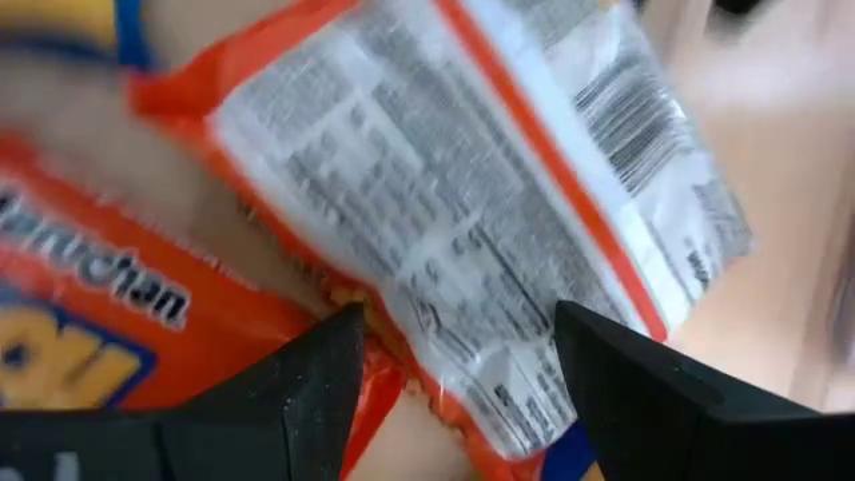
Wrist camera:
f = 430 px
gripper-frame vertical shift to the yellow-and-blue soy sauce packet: 6.8 cm up
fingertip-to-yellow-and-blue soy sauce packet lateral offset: 8.8 cm left
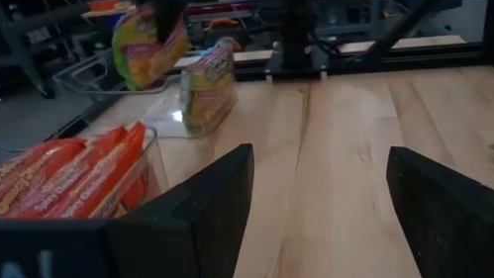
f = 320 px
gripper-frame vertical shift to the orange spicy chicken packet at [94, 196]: 8.0 cm down
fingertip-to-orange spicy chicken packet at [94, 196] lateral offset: 15.1 cm left
